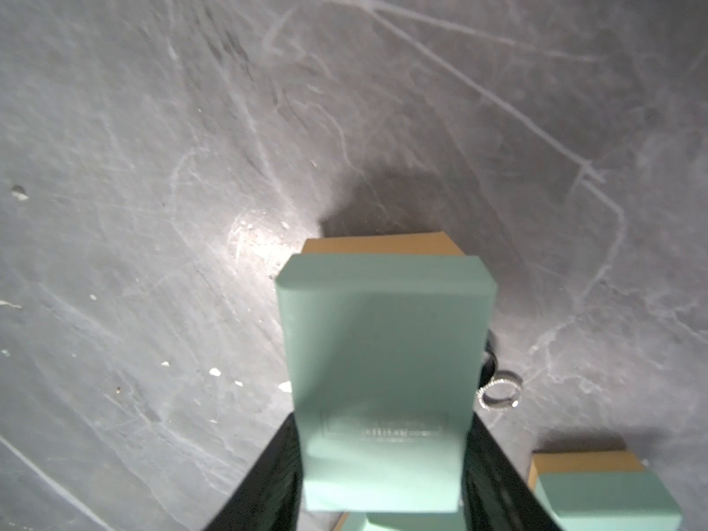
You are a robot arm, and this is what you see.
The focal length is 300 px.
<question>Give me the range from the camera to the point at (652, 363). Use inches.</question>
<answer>About 4.6 in from the camera.</answer>
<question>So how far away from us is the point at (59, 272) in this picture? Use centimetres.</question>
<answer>Roughly 12.4 cm.</answer>
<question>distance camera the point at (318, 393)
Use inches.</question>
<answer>Roughly 3.2 in from the viewpoint.</answer>
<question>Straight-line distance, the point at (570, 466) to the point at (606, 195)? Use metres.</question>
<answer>Close to 0.118 m.</answer>
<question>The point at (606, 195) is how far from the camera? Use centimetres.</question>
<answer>I'd say 9.3 cm.</answer>
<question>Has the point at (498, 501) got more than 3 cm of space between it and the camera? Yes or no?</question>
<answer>yes</answer>
